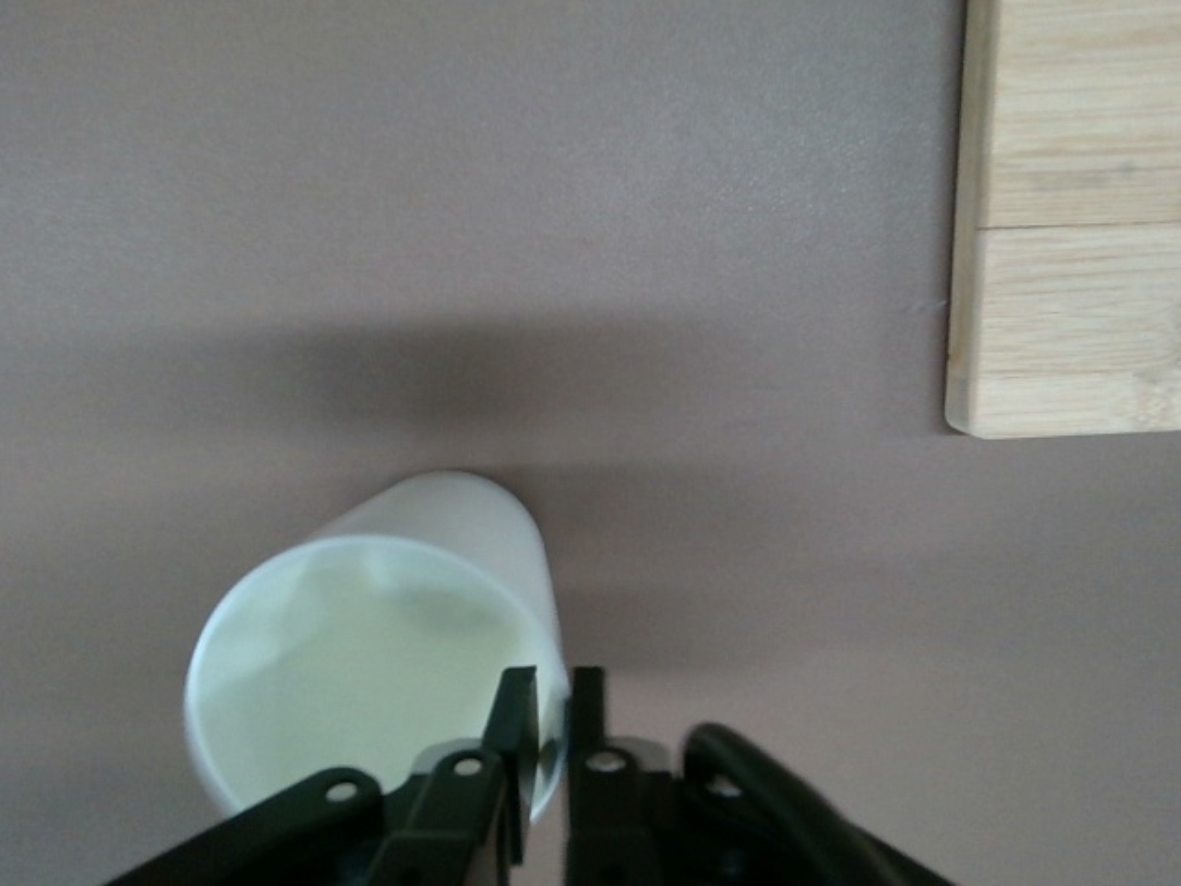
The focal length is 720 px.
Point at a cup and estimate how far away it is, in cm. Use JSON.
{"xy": [358, 654], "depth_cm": 19.6}
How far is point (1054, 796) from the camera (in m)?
0.235
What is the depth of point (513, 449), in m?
0.208
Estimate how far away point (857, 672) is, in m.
0.224
